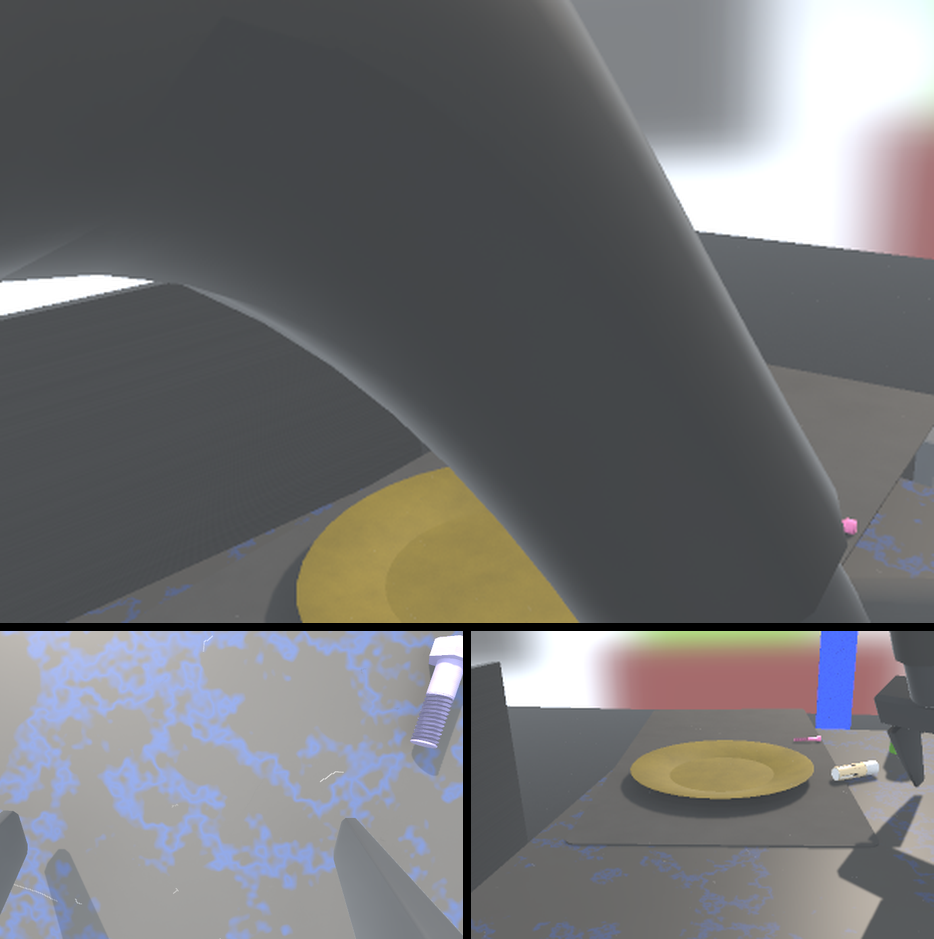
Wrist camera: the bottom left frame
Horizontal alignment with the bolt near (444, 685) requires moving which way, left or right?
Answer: Right.
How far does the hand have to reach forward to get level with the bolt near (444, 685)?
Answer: Around 23 millimetres.
